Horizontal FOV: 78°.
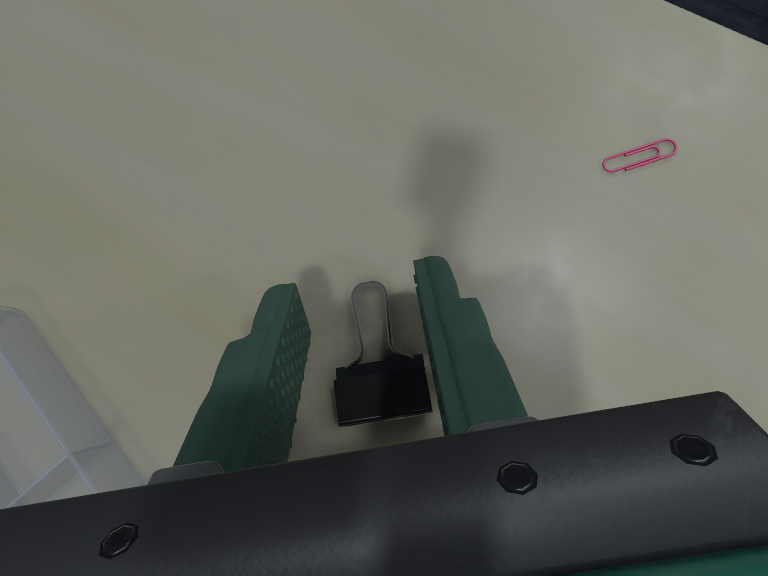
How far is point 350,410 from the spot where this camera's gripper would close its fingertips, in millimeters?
40

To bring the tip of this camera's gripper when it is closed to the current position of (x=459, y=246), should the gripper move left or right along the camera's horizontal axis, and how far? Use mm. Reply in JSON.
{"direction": "right", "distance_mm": 37}

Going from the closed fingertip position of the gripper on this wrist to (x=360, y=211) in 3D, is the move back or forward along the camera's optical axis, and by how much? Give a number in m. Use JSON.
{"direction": "forward", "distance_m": 0.036}

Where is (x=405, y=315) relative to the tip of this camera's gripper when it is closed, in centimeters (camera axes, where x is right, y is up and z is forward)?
(1.6, -0.7, 2.8)

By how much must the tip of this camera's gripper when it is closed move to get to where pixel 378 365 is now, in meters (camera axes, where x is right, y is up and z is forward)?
(0.006, -0.025, 0.018)

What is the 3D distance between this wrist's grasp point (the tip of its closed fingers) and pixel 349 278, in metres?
0.033

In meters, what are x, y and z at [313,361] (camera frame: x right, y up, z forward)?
(-0.027, -0.028, 0.180)

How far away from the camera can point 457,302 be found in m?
0.118

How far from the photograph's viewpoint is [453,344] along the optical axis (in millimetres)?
103

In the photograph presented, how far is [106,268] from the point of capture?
0.194m

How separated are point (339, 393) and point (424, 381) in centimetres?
3.0

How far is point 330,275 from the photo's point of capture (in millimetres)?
185

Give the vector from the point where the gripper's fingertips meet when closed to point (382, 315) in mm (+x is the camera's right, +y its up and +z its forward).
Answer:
(7, -7, 28)

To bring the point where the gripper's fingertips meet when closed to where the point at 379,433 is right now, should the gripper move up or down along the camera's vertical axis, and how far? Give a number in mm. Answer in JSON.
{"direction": "down", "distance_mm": 51}

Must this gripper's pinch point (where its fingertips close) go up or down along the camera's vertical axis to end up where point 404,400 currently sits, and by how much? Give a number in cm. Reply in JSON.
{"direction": "down", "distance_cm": 3.5}

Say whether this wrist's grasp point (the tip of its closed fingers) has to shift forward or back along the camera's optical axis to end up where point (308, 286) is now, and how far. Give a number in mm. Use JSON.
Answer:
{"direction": "forward", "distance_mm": 33}

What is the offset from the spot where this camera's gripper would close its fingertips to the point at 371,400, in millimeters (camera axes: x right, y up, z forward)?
(3, -35, 8)

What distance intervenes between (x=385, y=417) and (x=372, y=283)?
0.050 m

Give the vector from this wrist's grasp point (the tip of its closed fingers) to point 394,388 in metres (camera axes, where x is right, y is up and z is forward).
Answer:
(0.011, -0.031, 0.009)
